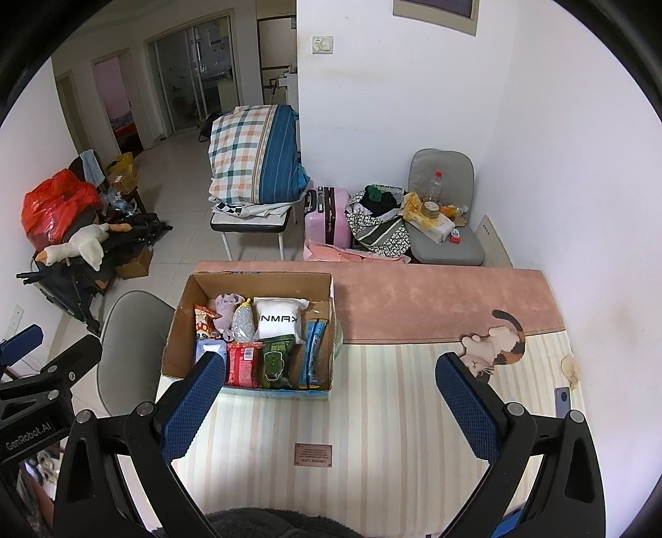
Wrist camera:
How wide should I open the fingers to get around the pink suitcase at pixel (325, 221)? In meters, please.
It measures about 0.19m.
How far is the pink suitcase at pixel (325, 221) located from the cardboard box at pixel (136, 267)? In meters, please.
About 1.43m apart.
Compute the depth of the cardboard box at pixel (136, 267) in camera coordinates. In meters, please.
Close to 1.49m.
